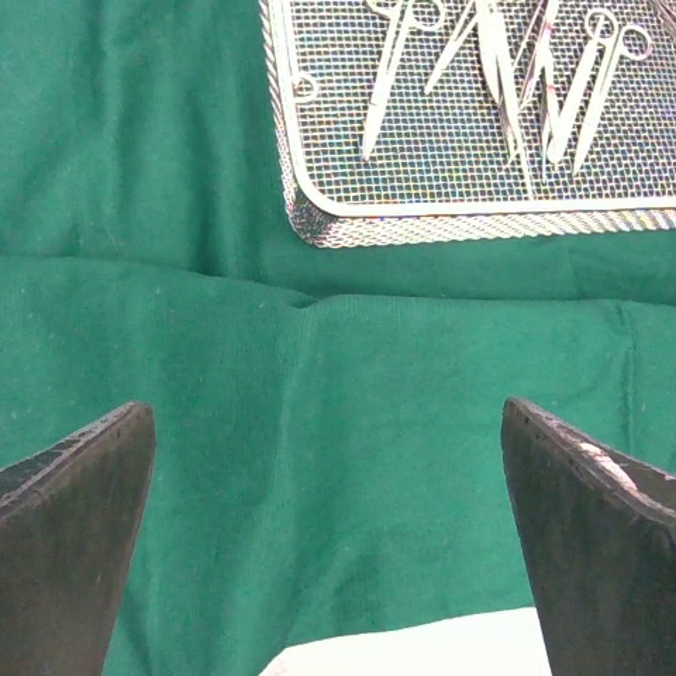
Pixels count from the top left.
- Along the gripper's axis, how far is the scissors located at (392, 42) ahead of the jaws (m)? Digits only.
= 0.325
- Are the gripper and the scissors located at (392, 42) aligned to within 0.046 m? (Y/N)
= N.
